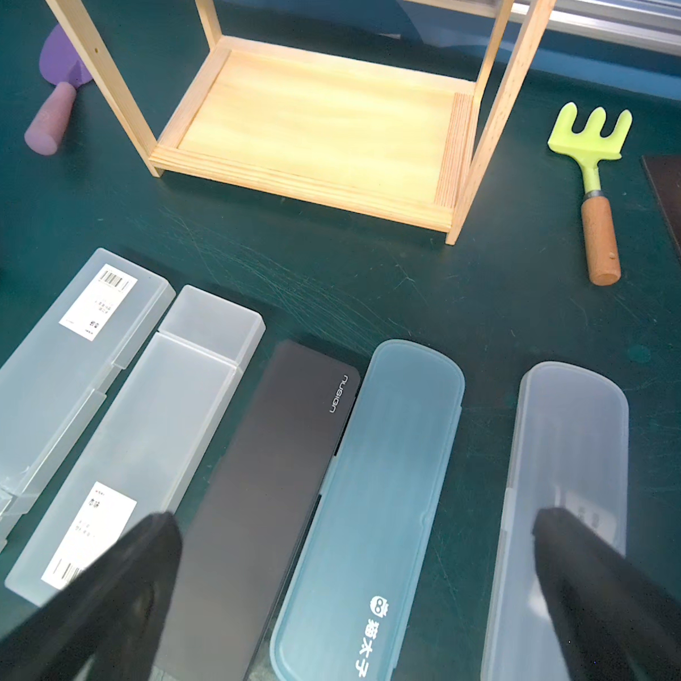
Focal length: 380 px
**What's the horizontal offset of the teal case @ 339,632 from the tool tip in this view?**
0.6 centimetres left

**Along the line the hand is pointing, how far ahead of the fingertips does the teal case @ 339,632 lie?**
6.9 centimetres

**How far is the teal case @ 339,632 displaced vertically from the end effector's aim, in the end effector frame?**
17.6 centimetres down

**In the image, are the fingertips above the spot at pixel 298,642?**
yes

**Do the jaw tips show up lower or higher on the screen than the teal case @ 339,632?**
higher

